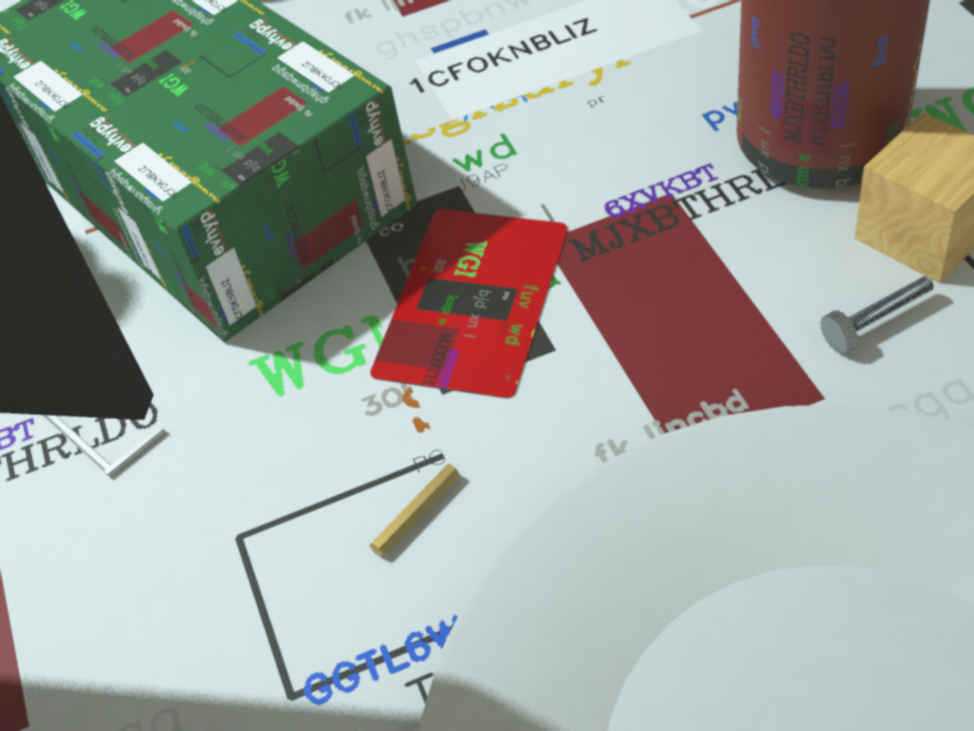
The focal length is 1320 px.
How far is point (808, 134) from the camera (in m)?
0.479
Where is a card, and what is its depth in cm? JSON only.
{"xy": [471, 304], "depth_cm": 48.8}
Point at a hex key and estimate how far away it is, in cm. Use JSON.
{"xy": [96, 455], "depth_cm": 46.2}
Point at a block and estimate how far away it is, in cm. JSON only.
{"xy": [921, 198], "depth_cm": 44.9}
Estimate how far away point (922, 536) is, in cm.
39.8
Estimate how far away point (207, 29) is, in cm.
51.4
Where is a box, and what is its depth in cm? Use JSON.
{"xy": [206, 142], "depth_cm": 47.1}
